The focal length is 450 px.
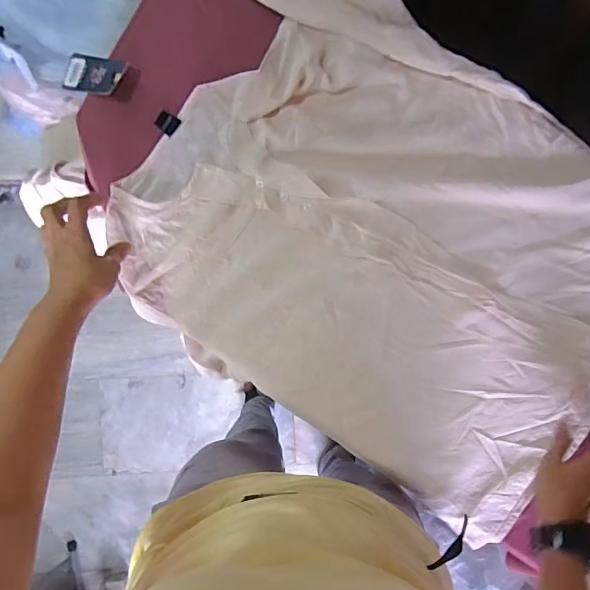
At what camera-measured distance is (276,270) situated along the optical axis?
57.8cm

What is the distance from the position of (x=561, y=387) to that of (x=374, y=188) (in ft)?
1.122

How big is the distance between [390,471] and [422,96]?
0.468 m

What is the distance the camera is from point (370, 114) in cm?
57.7

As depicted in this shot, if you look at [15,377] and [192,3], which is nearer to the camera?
[15,377]

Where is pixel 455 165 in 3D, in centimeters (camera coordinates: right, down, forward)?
(19.9, -15.2, 55.9)

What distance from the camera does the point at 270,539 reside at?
34.2 centimetres

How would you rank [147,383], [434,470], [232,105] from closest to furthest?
[434,470], [232,105], [147,383]

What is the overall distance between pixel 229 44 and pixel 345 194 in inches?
9.02

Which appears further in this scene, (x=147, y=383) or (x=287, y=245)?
(x=147, y=383)

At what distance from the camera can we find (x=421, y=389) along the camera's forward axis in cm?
54.8

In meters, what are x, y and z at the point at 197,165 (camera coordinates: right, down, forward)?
(-0.114, -0.150, 0.593)

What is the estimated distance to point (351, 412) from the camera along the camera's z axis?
55.7cm

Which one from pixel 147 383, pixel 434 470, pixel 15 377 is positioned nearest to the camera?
pixel 15 377

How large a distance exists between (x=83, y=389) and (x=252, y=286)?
1.028m

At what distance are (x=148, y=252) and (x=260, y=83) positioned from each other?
24.3 cm

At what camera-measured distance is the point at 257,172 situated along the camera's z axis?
0.584 metres

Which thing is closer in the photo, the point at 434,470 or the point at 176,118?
the point at 434,470

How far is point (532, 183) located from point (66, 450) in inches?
54.34

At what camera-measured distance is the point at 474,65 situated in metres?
0.557

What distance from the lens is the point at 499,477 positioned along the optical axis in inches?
20.58

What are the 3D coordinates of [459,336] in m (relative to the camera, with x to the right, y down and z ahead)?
(0.209, 0.054, 0.543)

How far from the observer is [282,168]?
57.9 cm
